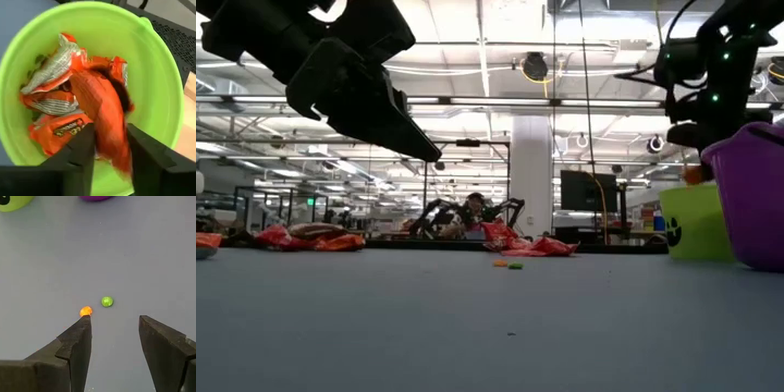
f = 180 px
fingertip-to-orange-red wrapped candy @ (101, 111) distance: 2.2cm
